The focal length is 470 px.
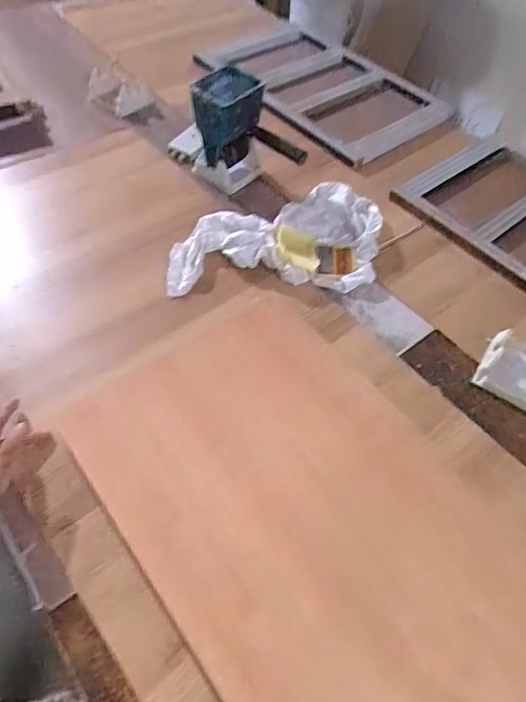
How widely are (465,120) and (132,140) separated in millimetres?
1613

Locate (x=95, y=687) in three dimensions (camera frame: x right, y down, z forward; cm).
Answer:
(-16.8, 33.9, 47.2)

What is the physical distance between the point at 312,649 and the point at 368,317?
482 mm

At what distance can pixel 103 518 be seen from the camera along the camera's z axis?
557 millimetres

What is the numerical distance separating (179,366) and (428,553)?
0.41 metres

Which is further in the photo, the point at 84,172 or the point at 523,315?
the point at 84,172

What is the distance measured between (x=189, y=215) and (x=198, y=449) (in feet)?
1.53

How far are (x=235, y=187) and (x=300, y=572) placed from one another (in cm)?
71.0

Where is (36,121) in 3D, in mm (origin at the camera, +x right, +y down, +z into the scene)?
(-474, -480, 981)

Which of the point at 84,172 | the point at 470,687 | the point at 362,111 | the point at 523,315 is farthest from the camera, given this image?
the point at 362,111

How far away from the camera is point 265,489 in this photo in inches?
22.30

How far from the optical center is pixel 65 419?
637mm

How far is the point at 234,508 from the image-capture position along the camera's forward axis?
558 millimetres

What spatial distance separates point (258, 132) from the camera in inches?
33.79

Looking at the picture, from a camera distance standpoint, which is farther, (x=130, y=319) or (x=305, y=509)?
(x=130, y=319)

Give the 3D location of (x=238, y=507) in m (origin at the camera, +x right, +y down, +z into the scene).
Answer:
(-0.029, 0.186, 0.558)

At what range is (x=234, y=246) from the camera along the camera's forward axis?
2.603ft

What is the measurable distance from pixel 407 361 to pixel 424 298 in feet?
0.44

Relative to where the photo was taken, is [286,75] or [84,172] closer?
[84,172]

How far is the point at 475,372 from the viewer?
28.16 inches

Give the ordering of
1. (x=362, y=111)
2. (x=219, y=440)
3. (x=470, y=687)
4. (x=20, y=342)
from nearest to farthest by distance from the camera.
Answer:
1. (x=470, y=687)
2. (x=219, y=440)
3. (x=20, y=342)
4. (x=362, y=111)

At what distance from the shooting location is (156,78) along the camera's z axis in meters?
1.16

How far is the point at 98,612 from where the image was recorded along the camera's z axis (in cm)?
50.7
